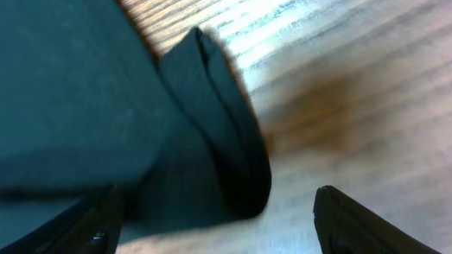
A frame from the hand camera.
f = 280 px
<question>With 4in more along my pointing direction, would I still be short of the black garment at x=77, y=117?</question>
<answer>Nope</answer>
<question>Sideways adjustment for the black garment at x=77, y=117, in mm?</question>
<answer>Left by 72mm</answer>
